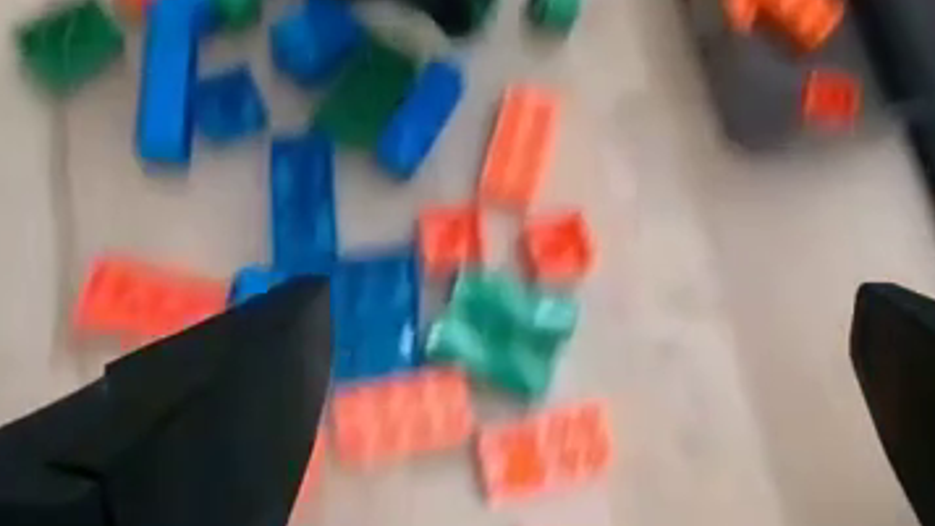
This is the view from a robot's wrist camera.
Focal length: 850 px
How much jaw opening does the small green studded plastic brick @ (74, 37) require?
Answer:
0.048 m
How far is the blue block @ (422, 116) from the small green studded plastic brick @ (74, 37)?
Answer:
0.182 m
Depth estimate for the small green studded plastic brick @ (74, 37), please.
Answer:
0.431 m
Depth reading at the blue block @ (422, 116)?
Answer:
0.446 m
